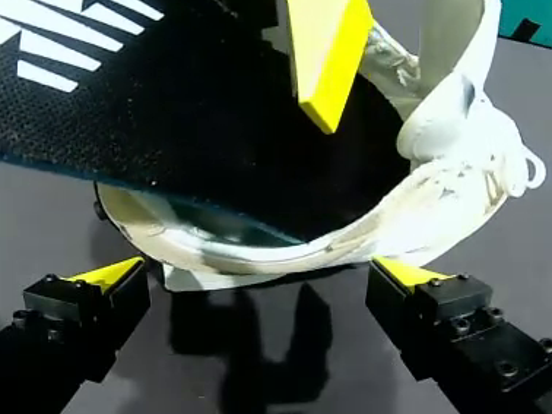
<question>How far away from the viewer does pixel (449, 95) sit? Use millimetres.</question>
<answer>About 77 millimetres.</answer>
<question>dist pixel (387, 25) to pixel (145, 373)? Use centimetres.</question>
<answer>My estimate is 38.6 centimetres.</answer>
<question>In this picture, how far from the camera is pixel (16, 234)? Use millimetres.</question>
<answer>The camera is 178 millimetres from pixel (16, 234).</answer>
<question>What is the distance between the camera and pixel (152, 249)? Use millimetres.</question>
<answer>107 millimetres or so.</answer>
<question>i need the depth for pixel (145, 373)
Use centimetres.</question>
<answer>It's roughly 16.7 centimetres from the lens.</answer>
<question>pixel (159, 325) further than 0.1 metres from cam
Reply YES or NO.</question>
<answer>YES</answer>
